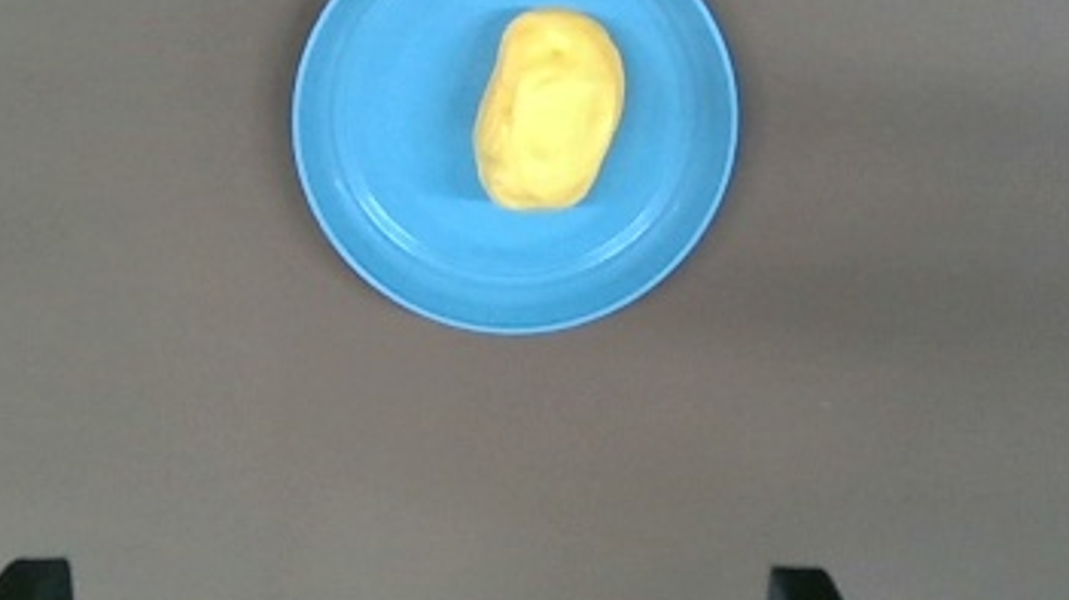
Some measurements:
Physically, the potato at (552, 105) is about 8.7 centimetres in length.
The estimated depth of the blue plate at (397, 59) from the camera is 52.9 centimetres.
The picture puts the potato at (552, 105) at a depth of 48.7 centimetres.
